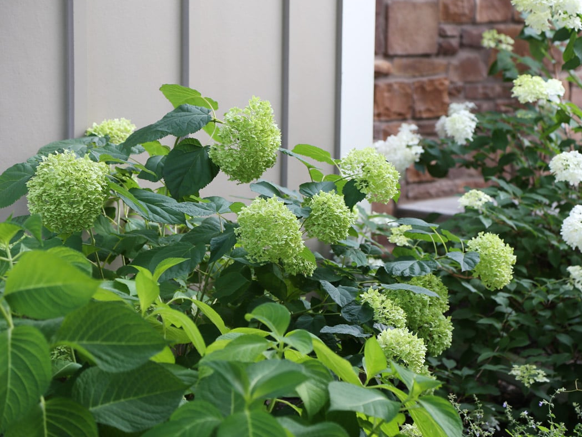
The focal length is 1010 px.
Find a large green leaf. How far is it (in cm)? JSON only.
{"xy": [129, 396], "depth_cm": 122.9}
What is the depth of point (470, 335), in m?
2.568
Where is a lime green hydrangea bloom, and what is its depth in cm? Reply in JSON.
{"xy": [247, 141], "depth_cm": 176.8}
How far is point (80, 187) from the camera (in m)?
1.651
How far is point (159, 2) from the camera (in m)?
2.269
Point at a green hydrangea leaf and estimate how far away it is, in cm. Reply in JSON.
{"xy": [171, 125], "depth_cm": 177.2}
